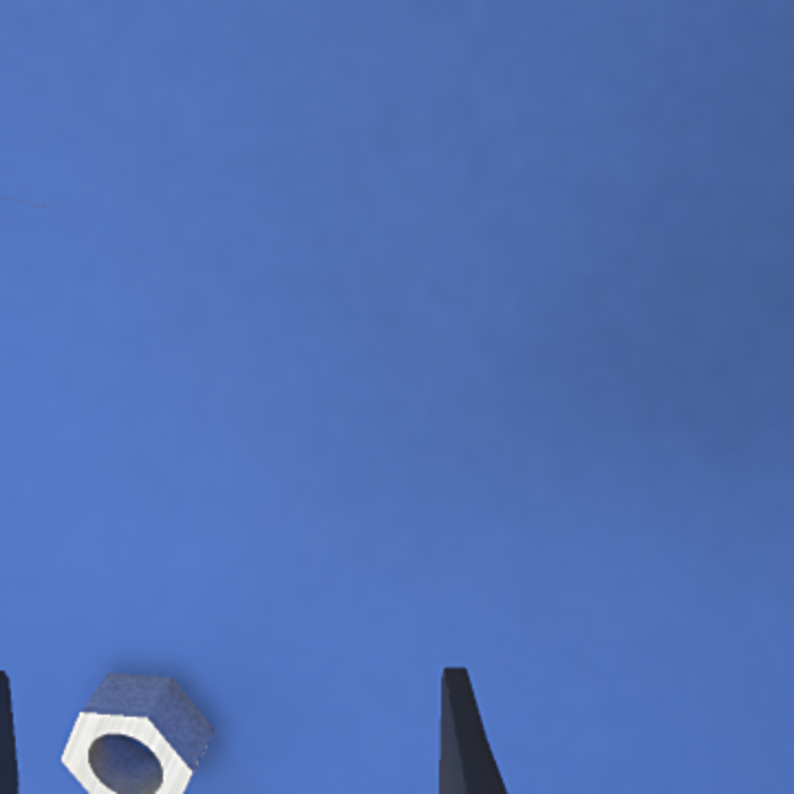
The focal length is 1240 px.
### What lateral offset do the fingertips have to make up to be aligned with the spot at (67,60) in cm? Round it. Return JSON. Use signs: + is left.
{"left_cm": 2}

### Looking at the image, does the nut seen at (142,717) sit to the right of the end effector? Return JSON.
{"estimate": false}

### Which way must you shift to be aligned with the spot at (702,501): left or right? Return JSON.
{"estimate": "right"}

### How far does the hand need to go straight ahead to be even with the nut seen at (142,717) in cm? Round it. Return JSON.
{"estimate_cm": 5}

### Along the approach direction, how far must the gripper still advance to reach the spot at (702,501) in cm? Round it. Return JSON.
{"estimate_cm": 4}

### Ignoring left-right and up-down, how far ahead of the fingers along the approach axis is the spot at (67,60) in cm? Round it. Return JSON.
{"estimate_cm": 5}

